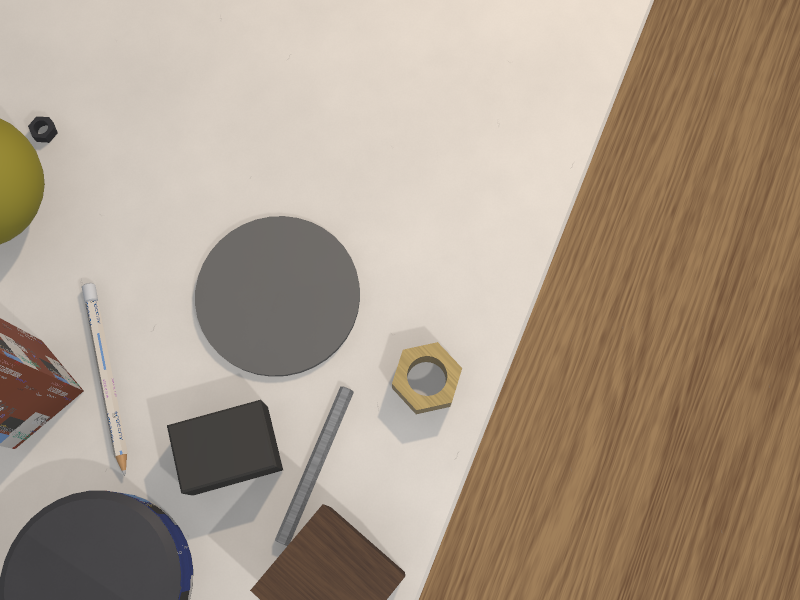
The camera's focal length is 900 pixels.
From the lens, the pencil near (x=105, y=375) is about 0.471 meters away.
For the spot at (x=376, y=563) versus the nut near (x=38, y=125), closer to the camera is the spot at (x=376, y=563).
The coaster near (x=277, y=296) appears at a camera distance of 0.484 meters.
